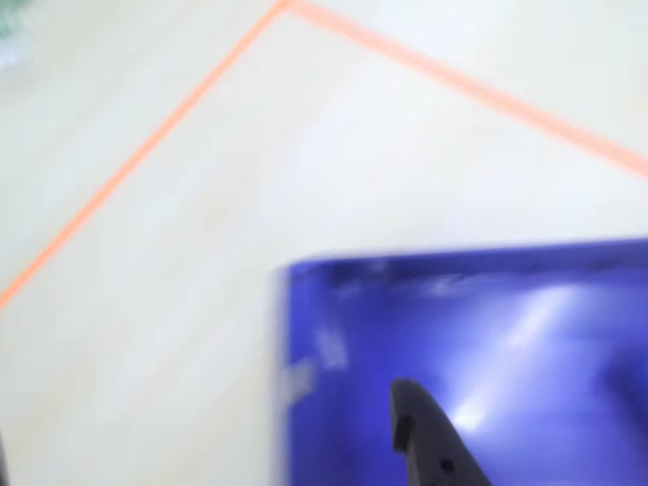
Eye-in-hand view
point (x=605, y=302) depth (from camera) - 10 inches
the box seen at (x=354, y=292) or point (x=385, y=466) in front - point (x=385, y=466)
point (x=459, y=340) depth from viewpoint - 10 inches
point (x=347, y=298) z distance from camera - 11 inches
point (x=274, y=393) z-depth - 10 inches
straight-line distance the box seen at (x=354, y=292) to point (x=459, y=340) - 3 inches
